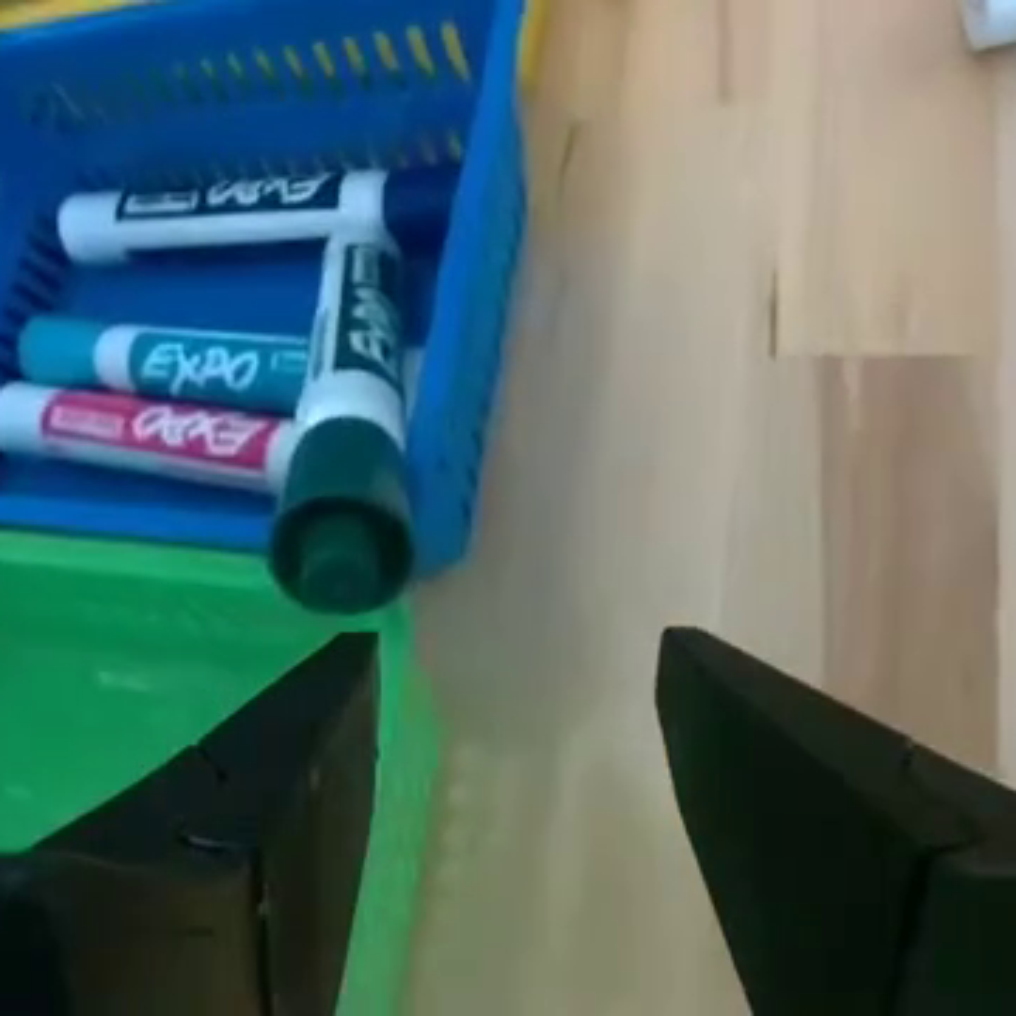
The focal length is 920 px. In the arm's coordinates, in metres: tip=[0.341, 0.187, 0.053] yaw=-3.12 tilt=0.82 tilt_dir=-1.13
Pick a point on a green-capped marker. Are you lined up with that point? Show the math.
Green-capped marker: pixel (340, 548)
Where the gripper would land, going straight down: (645, 745)
Offset right in the image ≈ -0.023 m
Offset up in the image ≈ 0.016 m
Image right, in the arm's axes = (cos(yaw), sin(yaw)) = (cos(-3.12), sin(-3.12)) = (-1.000, -0.022)
Image up, in the arm's axes = (-sin(yaw), cos(yaw)) = (0.022, -1.000)
Move = offset right · image right + offset up · image up = -0.023 · (-1.000, -0.022) + 0.016 · (0.022, -1.000) = (0.023, -0.015) m
New position = tip + move = (0.341, 0.187) + (0.023, -0.015) = (0.364, 0.172) m
Distance to move = √(0.023² + (-0.015)²) = 0.027 m
Lined up (within 0.02 m)? 0.027 ≥ 0.02, so no
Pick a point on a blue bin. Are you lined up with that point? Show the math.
Blue bin: pixel (207, 88)
Where the gripper would land, going straight down: (645, 745)
Offset right in the image ≈ -0.075 m
Offset up in the image ≈ 0.142 m
Image right, in the arm's axes = (cos(yaw), sin(yaw)) = (cos(-3.12), sin(-3.12)) = (-1.000, -0.022)
Image up, in the arm's axes = (-sin(yaw), cos(yaw)) = (0.022, -1.000)
Move = offset right · image right + offset up · image up = -0.075 · (-1.000, -0.022) + 0.142 · (0.022, -1.000) = (0.078, -0.140) m
New position = tip + move = (0.341, 0.187) + (0.078, -0.140) = (0.419, 0.047) m
Distance to move = √(0.078² + (-0.140)²) = 0.160 m
Lined up (within 0.02 m)? 0.160 ≥ 0.02, so no
